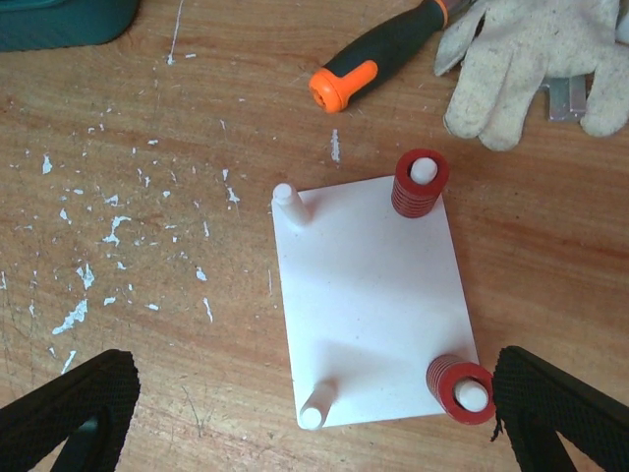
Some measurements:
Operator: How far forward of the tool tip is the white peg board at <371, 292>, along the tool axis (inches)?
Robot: 5.6 in
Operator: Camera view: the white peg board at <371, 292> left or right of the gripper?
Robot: right
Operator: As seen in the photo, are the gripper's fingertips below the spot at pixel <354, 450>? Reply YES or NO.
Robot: NO
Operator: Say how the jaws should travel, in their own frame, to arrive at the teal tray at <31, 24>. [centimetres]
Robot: left 23.8 cm; up 8.6 cm; forward 28.4 cm
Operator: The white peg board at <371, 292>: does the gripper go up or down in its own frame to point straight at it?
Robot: down
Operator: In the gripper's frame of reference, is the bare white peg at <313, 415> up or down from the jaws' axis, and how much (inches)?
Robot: down 3.7 in
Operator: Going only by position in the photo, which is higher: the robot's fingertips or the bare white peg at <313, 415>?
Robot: the robot's fingertips
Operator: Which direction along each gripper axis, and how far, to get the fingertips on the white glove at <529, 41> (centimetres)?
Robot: right 13.8 cm; up 7.3 cm; forward 21.0 cm
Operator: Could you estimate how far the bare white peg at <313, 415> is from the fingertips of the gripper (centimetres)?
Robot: 11.0 cm
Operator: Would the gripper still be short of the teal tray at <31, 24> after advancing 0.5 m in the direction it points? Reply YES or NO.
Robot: NO
